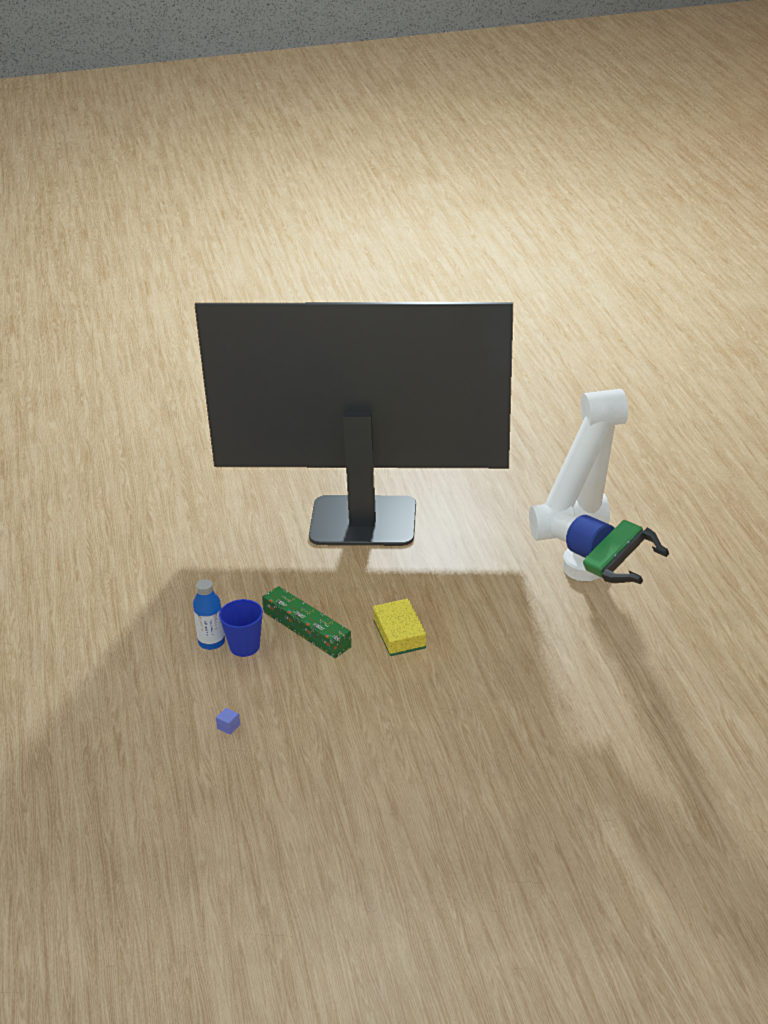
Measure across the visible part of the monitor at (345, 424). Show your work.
Physical size ≈ 60.4 cm
Edge pixels: (209, 424), (509, 424)
Apparent size = 509 - 209 = 300 px
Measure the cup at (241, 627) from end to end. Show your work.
Physical size ≈ 10.7 cm
Edge pixels: (241, 599), (241, 656)
Apparent size = 656 - 599 = 57 px
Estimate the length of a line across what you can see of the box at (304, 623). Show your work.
Physical size ≈ 5.7 cm
Edge pixels: (298, 634), (314, 609)
Apparent size = sqrt((314 - 298)^2 + (634 - 609)^2) = 30 px
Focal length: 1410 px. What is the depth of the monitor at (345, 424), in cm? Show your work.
Depth = focal length * physical size / apparent size = 1410 * 60.4 / 300 = 283.9 cm
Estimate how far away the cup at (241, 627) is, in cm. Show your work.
Depth = focal length * physical size / apparent size = 1410 * 10.7 / 57 = 264.7 cm
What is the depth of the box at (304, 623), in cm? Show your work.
Depth = focal length * physical size / apparent size = 1410 * 5.7 / 30 = 267.9 cm
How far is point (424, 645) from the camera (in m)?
2.640
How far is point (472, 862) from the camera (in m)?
2.233
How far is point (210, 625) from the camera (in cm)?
262.8
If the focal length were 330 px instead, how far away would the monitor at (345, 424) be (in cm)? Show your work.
Depth = focal length * physical size / apparent size = 330 * 60.4 / 300 = 66.4 cm
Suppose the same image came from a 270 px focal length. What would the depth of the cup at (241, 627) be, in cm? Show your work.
Depth = focal length * physical size / apparent size = 270 * 10.7 / 57 = 50.7 cm
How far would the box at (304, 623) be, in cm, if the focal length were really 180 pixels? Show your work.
Depth = focal length * physical size / apparent size = 180 * 5.7 / 30 = 34.2 cm
